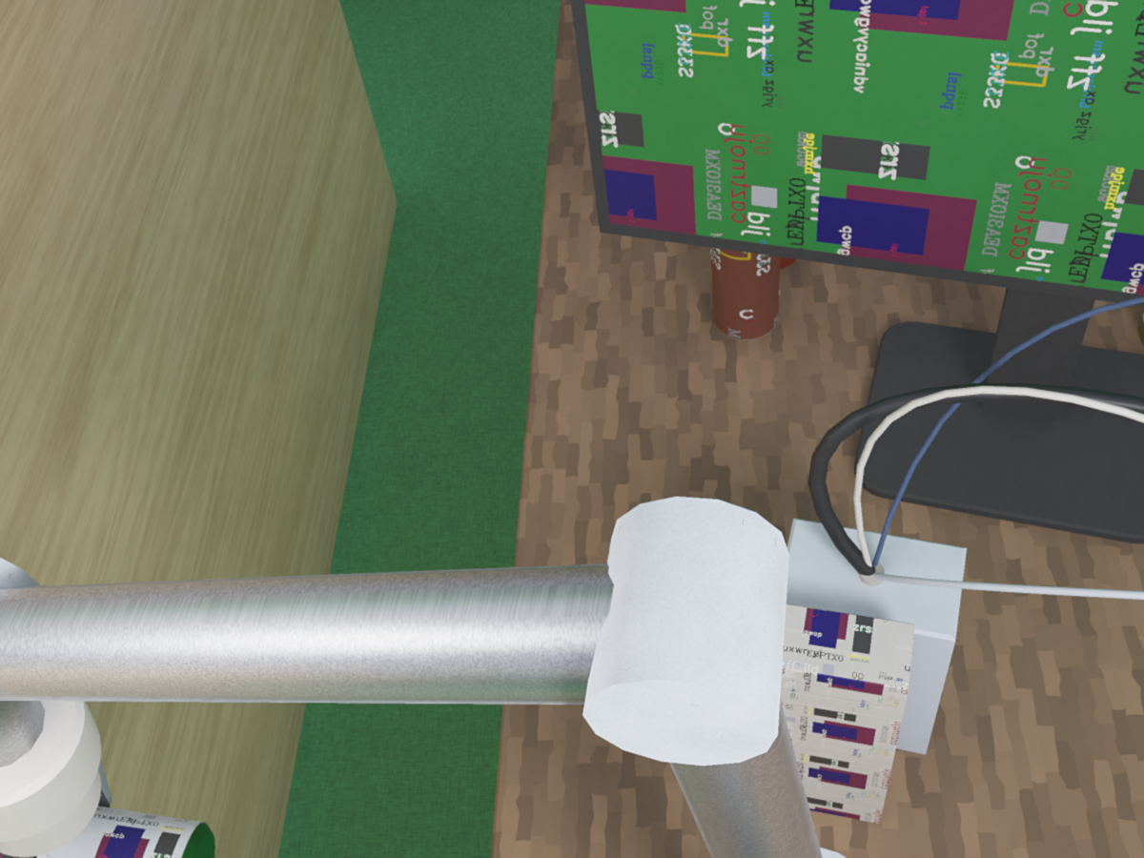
Work out how far the spot at [807, 33] is from the camera's viewpoint. Answer in centimeters. Format: JSON
=> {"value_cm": 74.2}
The box near [845, 704] is it farther from camera than the spot at [739, 423]? Format: JSON
=> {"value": false}
The spot at [990, 413] or the spot at [1093, 230]: which one is farther away from the camera? Format: JSON
=> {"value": "spot at [990, 413]"}
From this vantage point, how far off is the spot at [878, 736]? Answer in centimeters. Format: JSON
=> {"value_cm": 69.9}
Need the closer of the spot at [888, 355] and the spot at [1098, 237] to the camera. Format: JSON
=> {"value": "spot at [1098, 237]"}
